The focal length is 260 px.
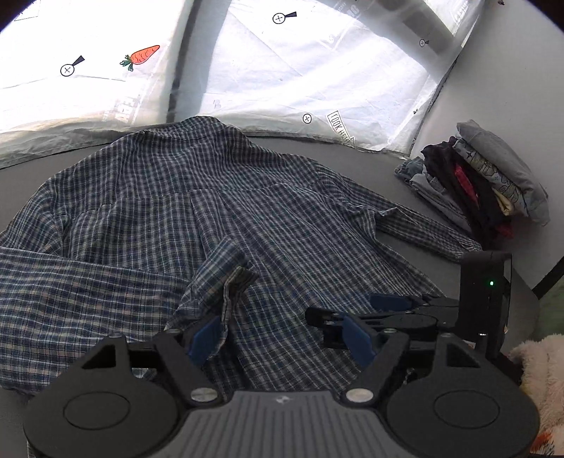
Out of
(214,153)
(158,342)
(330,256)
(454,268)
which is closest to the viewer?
(158,342)

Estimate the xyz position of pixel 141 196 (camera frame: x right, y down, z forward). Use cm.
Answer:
(-16.6, -7.2, 27.9)

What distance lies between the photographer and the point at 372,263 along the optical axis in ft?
1.121

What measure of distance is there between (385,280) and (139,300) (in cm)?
28.8

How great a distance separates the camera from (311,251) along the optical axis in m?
0.321

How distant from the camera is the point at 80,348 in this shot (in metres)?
0.156

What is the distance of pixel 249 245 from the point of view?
0.945 feet

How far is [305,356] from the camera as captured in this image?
0.226m

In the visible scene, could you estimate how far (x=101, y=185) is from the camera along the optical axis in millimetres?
258

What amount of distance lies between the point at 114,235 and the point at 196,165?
0.162 m

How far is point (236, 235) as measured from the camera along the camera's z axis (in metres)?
0.292

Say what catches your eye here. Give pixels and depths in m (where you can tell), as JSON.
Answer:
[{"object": "grey tabletop", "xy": [317, 152], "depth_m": 0.565}, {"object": "cuff", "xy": [226, 271]}, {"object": "stacked clothes", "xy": [486, 183], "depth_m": 0.469}]

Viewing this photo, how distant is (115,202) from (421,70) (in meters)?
0.816

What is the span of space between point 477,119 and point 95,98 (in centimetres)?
98.2

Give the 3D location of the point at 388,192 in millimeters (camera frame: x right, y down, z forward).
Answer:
(241, -143, 542)

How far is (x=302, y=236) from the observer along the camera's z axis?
0.333m

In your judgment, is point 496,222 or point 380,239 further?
point 496,222

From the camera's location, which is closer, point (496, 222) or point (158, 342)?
point (158, 342)
